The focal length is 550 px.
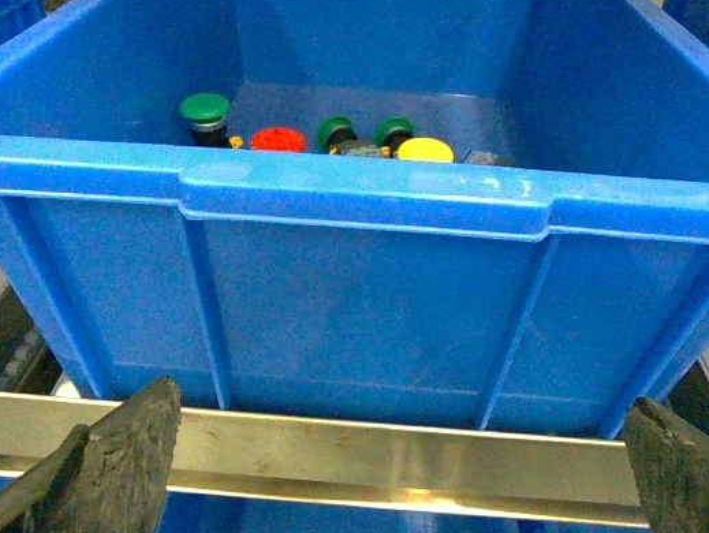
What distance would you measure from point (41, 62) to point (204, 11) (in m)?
0.271

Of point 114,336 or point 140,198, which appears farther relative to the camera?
point 114,336

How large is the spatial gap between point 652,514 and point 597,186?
11.4 cm

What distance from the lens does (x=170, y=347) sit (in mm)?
252

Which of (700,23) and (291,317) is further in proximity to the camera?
(700,23)

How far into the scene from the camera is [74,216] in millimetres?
203

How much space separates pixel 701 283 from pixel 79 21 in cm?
32.1

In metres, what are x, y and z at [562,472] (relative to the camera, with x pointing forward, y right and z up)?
(0.268, 0.104, -0.103)

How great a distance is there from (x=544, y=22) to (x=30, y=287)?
1.596 ft

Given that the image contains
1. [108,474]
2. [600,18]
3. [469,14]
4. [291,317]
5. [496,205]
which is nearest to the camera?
[108,474]

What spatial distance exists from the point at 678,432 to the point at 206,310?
0.583 feet

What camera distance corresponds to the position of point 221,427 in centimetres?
26.5

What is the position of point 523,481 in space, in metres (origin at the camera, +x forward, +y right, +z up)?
(0.275, 0.087, -0.110)

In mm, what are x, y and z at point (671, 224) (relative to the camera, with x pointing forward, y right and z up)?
(176, 102, 13)

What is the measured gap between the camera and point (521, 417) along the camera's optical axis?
26.9 cm

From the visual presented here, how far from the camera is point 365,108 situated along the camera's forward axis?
1.937ft

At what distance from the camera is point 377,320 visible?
22.8cm

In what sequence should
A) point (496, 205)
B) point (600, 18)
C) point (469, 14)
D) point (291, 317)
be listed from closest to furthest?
point (496, 205)
point (291, 317)
point (600, 18)
point (469, 14)

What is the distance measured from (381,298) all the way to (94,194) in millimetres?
111

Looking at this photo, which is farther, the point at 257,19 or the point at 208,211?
the point at 257,19

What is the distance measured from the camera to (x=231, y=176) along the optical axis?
0.574 ft

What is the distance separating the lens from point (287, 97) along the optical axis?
23.76 inches

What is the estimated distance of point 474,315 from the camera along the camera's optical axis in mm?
222
